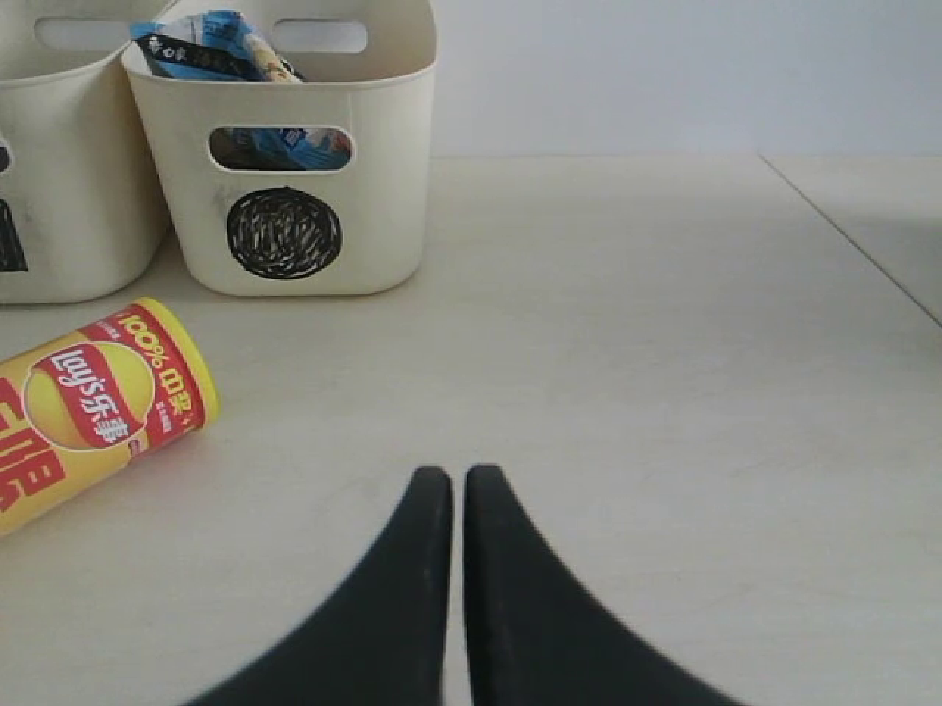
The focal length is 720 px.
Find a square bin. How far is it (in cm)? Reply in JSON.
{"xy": [342, 231], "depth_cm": 44.0}
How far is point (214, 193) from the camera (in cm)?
42.0
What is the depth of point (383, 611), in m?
0.07
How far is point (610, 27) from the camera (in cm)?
61.2
